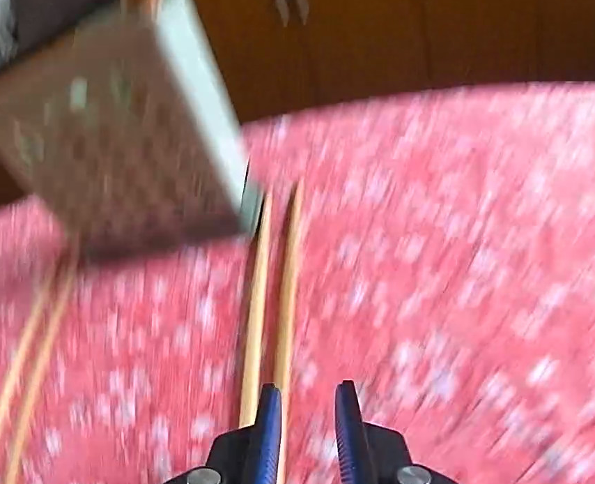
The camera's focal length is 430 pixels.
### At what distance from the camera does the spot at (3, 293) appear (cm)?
30.1 cm from the camera.

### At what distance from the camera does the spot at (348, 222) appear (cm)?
24.5 cm from the camera.

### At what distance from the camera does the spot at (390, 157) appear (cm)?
28.2 cm from the camera.

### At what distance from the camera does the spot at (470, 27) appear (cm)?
119.4 cm from the camera.

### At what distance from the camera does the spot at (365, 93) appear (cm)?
137.0 cm from the camera.

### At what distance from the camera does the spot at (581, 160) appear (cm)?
23.7 cm from the camera.

